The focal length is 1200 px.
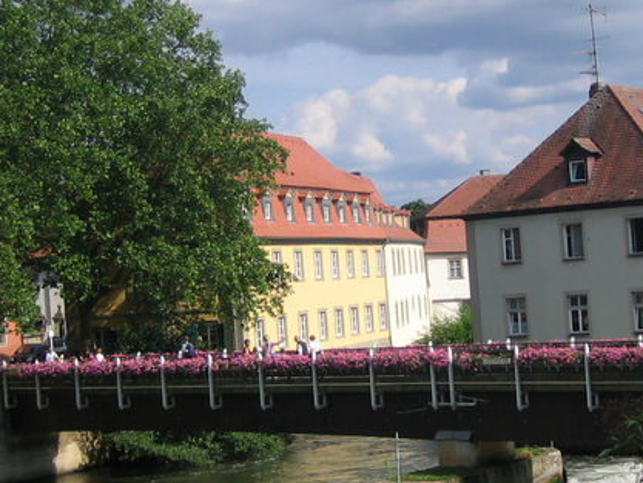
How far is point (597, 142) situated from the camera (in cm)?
4150

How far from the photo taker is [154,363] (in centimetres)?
3210

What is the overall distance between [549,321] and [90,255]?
15.6m

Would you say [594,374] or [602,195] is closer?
[594,374]

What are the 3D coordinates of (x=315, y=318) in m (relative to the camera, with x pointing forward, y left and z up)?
(57.16, 0.28, -3.67)

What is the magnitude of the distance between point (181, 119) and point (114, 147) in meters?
2.15

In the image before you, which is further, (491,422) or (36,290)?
(36,290)

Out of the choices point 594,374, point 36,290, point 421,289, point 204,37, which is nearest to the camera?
point 594,374

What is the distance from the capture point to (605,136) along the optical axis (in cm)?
4154

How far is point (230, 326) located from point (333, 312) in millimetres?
9958

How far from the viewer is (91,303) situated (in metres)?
39.3

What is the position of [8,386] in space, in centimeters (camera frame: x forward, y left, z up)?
(3607, 929, -431)

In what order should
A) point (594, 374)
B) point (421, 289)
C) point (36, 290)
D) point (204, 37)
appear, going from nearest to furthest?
point (594, 374) < point (36, 290) < point (204, 37) < point (421, 289)

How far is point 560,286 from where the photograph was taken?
40.5 meters

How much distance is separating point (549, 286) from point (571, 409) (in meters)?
16.8

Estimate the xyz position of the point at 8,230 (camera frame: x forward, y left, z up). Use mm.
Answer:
(30936, 7981, 278)

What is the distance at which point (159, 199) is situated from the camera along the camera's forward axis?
36424 millimetres

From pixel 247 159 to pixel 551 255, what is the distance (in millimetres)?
11013

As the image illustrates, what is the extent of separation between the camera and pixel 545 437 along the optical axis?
81.1ft

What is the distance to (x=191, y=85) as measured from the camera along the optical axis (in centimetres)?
3754

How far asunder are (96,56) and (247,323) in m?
9.51

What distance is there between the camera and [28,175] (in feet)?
106

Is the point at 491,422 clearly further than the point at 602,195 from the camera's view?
No
